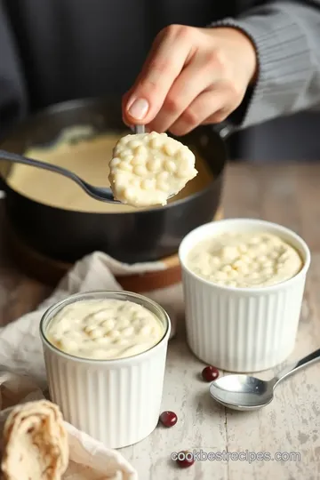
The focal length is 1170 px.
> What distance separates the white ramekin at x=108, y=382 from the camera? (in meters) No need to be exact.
0.75
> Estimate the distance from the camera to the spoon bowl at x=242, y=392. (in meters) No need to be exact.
0.80
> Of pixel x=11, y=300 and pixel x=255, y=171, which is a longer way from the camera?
pixel x=255, y=171
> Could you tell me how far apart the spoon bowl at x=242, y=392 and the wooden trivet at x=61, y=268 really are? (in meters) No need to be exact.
0.20
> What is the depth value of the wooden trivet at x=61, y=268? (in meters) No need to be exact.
0.93
